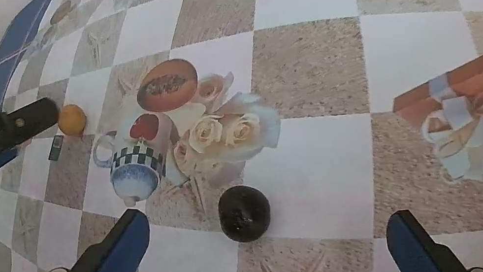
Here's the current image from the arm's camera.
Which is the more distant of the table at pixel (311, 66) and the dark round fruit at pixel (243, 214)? The table
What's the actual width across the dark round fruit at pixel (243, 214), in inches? 1 in
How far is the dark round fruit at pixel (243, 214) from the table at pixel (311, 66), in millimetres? 88 mm
